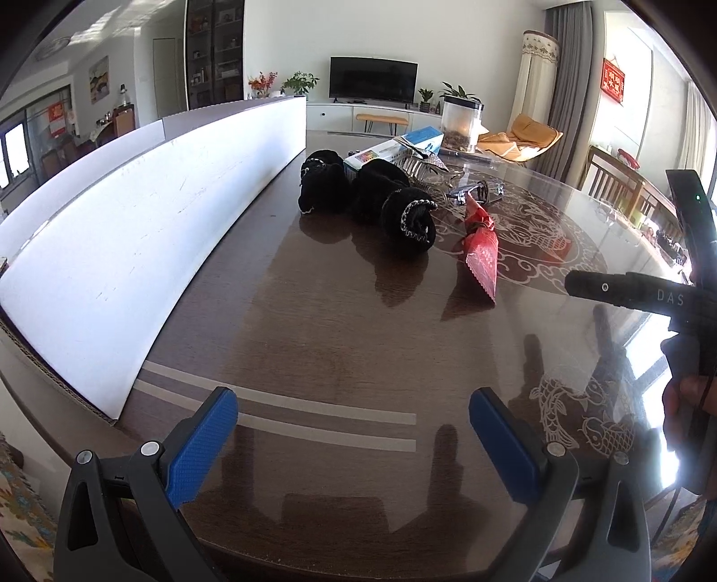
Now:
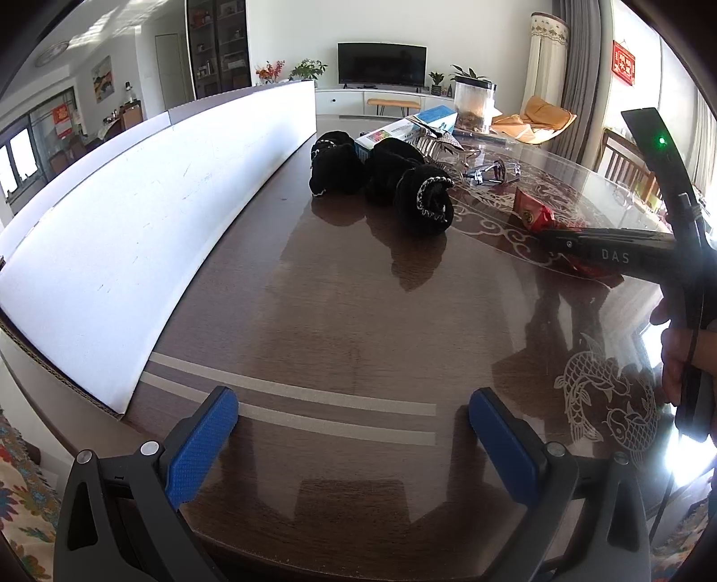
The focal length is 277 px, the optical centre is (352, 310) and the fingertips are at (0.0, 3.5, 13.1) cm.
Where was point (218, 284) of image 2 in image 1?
[209, 297]
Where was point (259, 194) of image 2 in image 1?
[249, 210]
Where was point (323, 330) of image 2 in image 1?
[308, 344]
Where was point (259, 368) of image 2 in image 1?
[248, 378]
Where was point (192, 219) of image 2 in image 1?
[186, 232]
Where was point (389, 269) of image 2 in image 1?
[372, 286]
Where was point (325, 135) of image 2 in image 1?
[315, 153]
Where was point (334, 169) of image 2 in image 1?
[323, 188]
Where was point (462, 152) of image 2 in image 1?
[446, 173]
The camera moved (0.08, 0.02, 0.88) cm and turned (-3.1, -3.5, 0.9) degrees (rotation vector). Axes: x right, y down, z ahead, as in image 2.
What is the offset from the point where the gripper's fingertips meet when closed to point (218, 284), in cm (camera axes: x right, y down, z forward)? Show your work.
In image 1: (209, 297)
Lens distortion: too large to triangulate
Depth by eye ≈ 16.4 cm
Right of the camera ≈ -8.7 cm
Down from the camera ≈ -1.7 cm
From the fingertips = (right, down, depth) − fingertips = (-8.7, -1.7, 16.4) − (0.0, 3.5, 13.1) = (-8.7, -5.2, 3.3) cm
If I closed now, would that point be between the fingertips? no
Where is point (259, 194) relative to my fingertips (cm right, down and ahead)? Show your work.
In image 1: (249, 210)
Lens distortion: too large to triangulate
Depth by eye ≈ 24.3 cm
Right of the camera ≈ -9.1 cm
Down from the camera ≈ -11.4 cm
From the fingertips = (right, down, depth) − fingertips = (-9.1, -11.4, 24.3) − (0.0, 3.5, 13.1) = (-9.1, -14.9, 11.2) cm
If I closed now, would that point be between the fingertips? no
